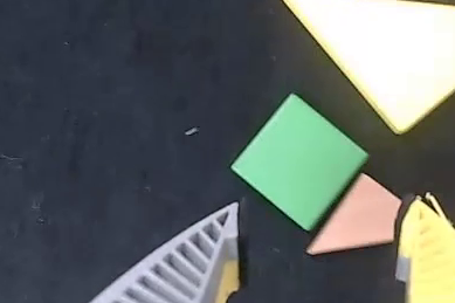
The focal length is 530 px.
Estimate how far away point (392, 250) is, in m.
0.19
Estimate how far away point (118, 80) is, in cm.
19.4
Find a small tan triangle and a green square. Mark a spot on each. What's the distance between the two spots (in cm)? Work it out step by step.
Small tan triangle: at (360, 219), depth ≈ 18.9 cm
Green square: at (298, 160), depth ≈ 18.6 cm
Difference across the image ≈ 3.0 cm
Depth difference = 18.9 - 18.6 = 0.3 cm
Total distance = √(difference across the image² + depth difference²) = √(3.0² + 0.3²) = 3.0 cm
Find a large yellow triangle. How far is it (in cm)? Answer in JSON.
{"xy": [407, 53], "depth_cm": 19.2}
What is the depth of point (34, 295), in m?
0.19
